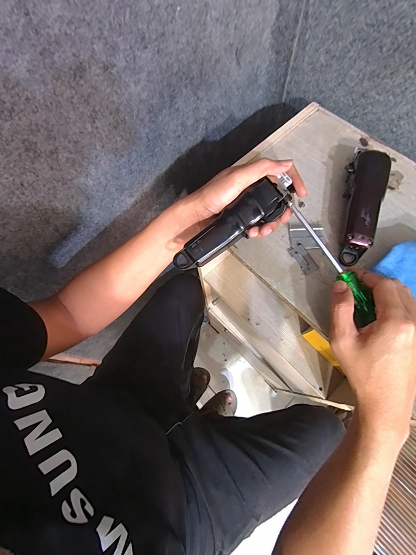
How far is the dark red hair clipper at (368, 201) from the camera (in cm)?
35.5
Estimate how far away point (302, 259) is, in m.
0.35
